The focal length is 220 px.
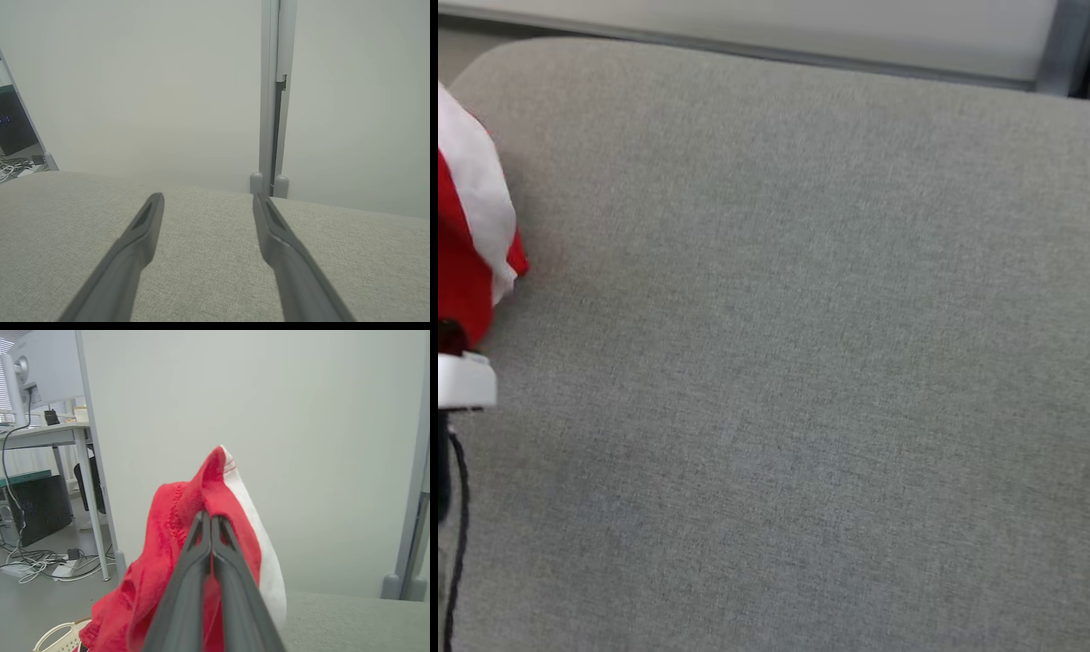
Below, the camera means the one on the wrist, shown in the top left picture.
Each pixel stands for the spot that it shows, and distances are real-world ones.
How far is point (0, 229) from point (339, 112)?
0.679 metres

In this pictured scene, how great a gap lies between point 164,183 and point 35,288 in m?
0.243

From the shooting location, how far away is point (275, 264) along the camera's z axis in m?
0.081

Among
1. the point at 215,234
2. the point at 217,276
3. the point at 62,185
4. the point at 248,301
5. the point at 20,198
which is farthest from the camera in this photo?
the point at 62,185

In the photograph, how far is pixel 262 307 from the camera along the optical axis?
0.595ft

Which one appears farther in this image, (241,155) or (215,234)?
(241,155)

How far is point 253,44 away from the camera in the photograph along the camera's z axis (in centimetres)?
53.6

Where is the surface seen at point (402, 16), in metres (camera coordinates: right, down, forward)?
(0.344, -0.265, 0.422)

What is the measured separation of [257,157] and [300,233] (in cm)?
40.2

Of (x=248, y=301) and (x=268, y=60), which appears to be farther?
(x=268, y=60)

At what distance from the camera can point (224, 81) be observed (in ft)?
1.951

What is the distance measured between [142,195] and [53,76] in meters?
0.718

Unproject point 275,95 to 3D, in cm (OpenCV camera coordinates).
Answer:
(15.0, -16.3, 57.7)

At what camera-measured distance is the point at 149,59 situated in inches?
25.18

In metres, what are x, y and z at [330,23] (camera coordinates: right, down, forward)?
(0.231, -0.276, 0.467)

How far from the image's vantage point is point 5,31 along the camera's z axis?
754mm

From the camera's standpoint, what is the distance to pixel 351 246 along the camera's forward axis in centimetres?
24.3

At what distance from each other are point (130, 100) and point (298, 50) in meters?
0.505

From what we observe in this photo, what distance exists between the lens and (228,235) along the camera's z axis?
26.3 cm

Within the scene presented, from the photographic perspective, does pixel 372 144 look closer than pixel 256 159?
Yes

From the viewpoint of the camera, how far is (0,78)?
2192 millimetres

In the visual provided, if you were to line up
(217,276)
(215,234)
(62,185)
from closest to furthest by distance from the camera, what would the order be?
(217,276) < (215,234) < (62,185)

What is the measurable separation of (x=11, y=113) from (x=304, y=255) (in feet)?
7.707
